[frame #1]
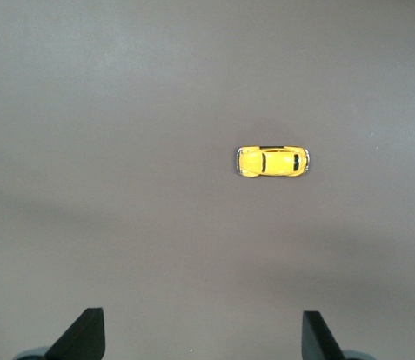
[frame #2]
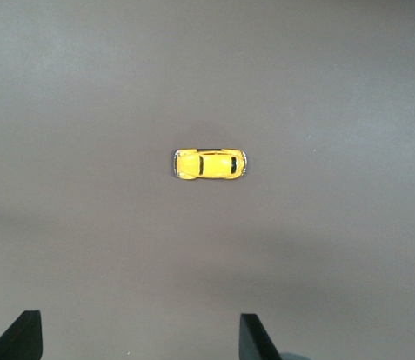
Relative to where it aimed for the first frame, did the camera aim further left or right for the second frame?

Right

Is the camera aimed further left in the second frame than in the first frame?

No

